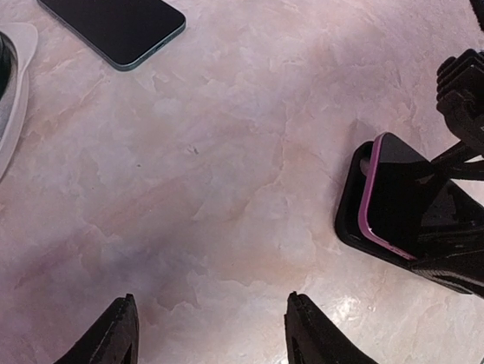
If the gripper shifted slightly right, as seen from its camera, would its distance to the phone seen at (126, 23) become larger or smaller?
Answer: larger
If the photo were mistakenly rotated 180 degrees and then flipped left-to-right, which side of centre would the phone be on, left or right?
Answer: left
